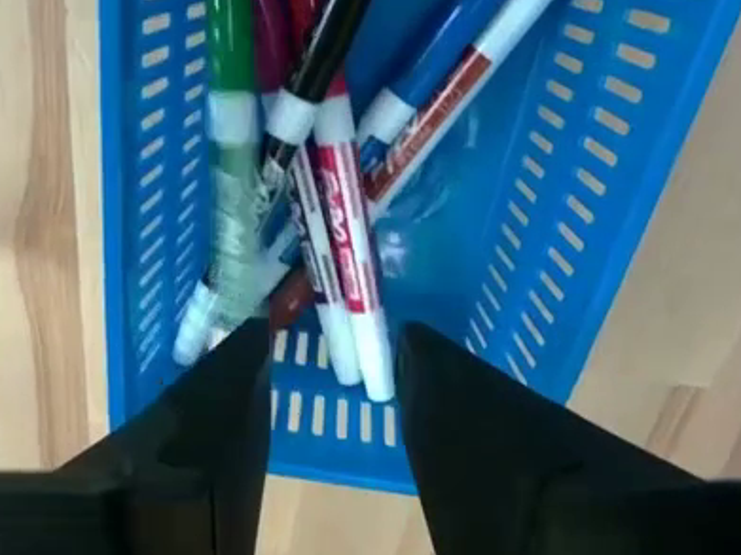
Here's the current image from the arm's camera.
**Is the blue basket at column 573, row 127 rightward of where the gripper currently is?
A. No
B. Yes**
B.

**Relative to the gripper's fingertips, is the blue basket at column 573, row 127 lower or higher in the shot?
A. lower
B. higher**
B.

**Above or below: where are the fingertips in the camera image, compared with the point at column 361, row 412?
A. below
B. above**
B.

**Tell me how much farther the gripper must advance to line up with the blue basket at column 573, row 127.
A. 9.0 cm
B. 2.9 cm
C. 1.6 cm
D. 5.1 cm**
D.

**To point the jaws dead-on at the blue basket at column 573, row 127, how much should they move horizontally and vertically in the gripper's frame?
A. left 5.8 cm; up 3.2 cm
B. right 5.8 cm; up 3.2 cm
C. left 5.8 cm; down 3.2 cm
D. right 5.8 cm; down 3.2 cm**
B.

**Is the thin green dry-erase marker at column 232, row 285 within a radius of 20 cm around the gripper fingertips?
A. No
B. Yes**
B.

